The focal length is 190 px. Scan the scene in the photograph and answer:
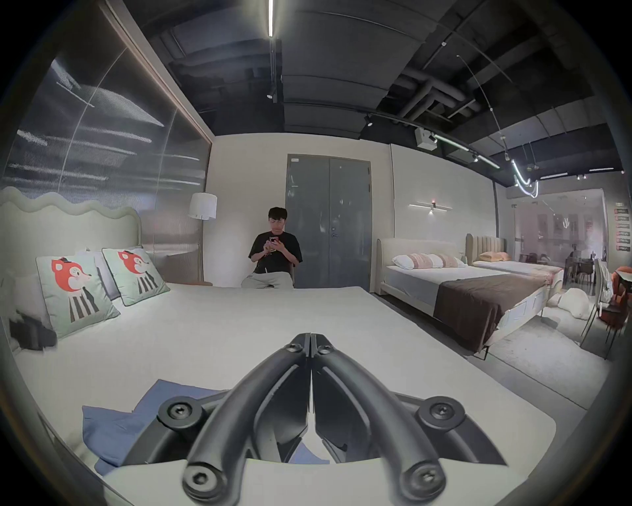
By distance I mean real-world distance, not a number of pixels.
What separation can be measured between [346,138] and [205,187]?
8.566ft

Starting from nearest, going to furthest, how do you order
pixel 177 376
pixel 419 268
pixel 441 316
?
pixel 177 376
pixel 441 316
pixel 419 268

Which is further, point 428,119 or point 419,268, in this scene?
point 428,119

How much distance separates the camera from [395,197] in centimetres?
309.6

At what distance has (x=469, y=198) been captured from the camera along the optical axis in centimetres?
329.5

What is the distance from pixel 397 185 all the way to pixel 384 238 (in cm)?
104.7

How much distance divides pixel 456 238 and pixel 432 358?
3.937 meters

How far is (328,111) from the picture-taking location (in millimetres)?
2244

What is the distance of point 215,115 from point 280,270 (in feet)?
11.092

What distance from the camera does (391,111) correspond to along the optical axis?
289.6cm

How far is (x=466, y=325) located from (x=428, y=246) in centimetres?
215.9

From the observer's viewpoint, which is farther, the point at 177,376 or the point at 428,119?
the point at 428,119

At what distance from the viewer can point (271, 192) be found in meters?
2.845

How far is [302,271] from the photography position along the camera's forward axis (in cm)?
299.1

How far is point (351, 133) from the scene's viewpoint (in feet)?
9.262

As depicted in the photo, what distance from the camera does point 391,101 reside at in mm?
2741

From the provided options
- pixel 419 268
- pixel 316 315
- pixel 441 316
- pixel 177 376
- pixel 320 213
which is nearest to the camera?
pixel 177 376

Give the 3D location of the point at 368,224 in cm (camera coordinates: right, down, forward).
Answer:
(89.9, -50.6, 308.4)

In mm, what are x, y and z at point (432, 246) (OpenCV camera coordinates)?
(2135, -147, 3027)

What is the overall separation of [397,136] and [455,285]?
123.75 inches

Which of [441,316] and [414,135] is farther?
[414,135]

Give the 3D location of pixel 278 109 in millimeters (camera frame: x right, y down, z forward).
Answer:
(-682, -2656, 2745)

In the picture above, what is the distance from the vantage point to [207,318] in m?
0.740
